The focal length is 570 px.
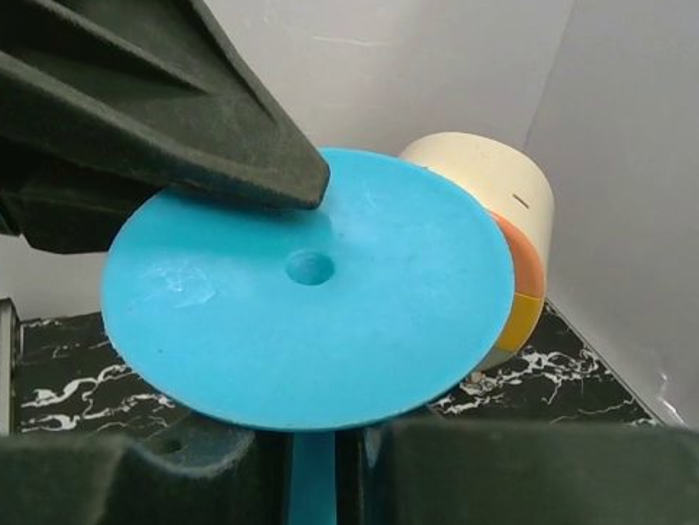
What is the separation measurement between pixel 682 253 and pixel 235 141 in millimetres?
704

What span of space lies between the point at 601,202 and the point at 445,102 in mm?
251

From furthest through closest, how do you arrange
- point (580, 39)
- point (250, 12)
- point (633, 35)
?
point (580, 39), point (633, 35), point (250, 12)

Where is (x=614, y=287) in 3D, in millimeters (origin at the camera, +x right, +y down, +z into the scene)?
(363, 35, 775)

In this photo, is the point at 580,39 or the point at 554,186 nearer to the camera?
the point at 580,39

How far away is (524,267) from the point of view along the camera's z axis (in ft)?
1.856

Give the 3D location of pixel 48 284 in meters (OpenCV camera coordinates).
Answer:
(-0.386, 0.029, 0.729)

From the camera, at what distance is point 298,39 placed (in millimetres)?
644

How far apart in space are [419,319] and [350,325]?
0.46 inches

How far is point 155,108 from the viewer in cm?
11.4

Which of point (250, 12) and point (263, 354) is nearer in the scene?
point (263, 354)

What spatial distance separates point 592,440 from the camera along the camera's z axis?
3.4 centimetres

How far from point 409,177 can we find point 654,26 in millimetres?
687

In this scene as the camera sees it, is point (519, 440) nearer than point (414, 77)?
Yes

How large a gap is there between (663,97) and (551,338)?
337 mm

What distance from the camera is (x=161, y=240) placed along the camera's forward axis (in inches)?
4.19

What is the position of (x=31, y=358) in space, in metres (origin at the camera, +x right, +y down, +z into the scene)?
(-0.369, 0.112, 0.658)

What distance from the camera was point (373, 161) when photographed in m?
0.128

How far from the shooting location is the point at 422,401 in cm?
8.4

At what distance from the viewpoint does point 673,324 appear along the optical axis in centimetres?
70.0

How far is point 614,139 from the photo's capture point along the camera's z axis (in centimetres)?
73.8

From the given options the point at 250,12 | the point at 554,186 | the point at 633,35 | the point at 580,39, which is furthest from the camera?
the point at 554,186
